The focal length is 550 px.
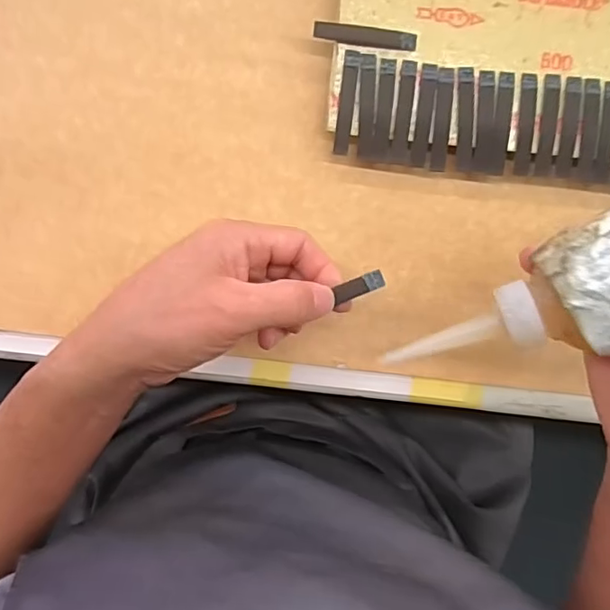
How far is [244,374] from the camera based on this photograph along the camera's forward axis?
1.130ft

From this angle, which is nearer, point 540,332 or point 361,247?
point 540,332

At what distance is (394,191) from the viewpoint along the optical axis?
0.343 metres

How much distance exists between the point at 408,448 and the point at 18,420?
337 mm

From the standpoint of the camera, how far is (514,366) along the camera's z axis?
354 millimetres

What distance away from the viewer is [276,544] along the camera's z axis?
0.930ft

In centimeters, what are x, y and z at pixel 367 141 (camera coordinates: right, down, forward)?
(3.7, -9.9, 32.6)

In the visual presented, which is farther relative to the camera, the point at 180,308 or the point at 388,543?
the point at 388,543

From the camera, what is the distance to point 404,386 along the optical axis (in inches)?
13.83

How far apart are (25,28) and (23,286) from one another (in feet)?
0.509

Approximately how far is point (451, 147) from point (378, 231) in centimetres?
6.6

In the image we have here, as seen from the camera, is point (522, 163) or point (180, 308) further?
point (522, 163)

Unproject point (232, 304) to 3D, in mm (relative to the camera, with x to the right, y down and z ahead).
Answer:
(-32, -1, 243)

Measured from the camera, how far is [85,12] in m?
0.318

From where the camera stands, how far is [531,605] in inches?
11.16

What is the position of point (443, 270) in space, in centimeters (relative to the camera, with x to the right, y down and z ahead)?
(8.9, -2.3, 35.4)

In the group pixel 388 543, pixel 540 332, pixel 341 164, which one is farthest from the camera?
pixel 341 164

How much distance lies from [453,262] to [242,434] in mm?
220

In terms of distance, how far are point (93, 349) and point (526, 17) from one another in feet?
0.997

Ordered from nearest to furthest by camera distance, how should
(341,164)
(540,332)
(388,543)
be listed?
1. (540,332)
2. (388,543)
3. (341,164)

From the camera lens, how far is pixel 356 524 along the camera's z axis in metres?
0.319

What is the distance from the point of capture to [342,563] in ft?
0.913

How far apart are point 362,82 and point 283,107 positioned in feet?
0.166
